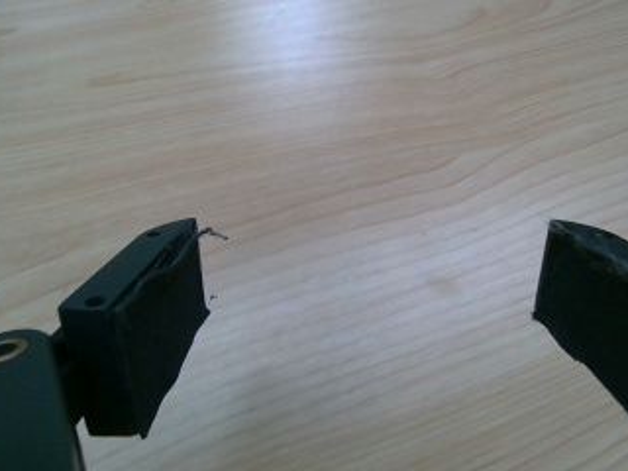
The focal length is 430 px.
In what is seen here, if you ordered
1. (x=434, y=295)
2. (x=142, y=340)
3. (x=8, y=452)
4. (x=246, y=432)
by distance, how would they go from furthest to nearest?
(x=434, y=295) > (x=246, y=432) > (x=142, y=340) > (x=8, y=452)

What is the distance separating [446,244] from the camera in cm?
16.5

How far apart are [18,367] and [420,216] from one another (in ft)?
0.463

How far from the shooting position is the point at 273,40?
225 mm

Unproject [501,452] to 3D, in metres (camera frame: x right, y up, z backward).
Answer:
(0.058, -0.067, -0.129)

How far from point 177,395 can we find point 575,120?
0.208 m

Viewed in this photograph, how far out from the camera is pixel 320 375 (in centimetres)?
14.1

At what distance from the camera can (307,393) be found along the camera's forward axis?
0.454 feet

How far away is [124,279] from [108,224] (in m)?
0.109

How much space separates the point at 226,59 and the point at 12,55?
0.353ft

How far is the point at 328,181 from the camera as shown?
18.0cm

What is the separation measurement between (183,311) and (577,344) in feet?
0.263

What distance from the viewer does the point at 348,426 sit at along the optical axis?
5.25 inches

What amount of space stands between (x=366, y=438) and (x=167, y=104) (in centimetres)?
16.6

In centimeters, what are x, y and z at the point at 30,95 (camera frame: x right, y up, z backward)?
(-13.4, 6.7, -20.5)

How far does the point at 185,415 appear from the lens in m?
0.135

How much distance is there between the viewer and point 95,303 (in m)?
0.069

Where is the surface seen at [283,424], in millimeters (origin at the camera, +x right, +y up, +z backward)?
(-9, -60, -134)

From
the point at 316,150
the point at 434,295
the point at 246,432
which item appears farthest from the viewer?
the point at 316,150

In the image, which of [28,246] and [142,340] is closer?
[142,340]

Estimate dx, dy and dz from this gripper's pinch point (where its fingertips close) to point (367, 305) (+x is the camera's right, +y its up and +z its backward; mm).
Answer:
(6, -18, -40)

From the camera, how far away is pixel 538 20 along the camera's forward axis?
23.5cm

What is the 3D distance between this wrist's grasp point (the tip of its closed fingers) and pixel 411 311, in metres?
0.048

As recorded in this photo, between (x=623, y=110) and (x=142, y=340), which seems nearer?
(x=142, y=340)

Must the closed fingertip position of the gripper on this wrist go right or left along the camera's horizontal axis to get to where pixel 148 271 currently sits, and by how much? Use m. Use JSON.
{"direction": "left", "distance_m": 0.043}

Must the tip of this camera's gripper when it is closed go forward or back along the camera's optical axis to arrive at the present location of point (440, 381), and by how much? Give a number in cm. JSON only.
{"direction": "forward", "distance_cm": 2.7}
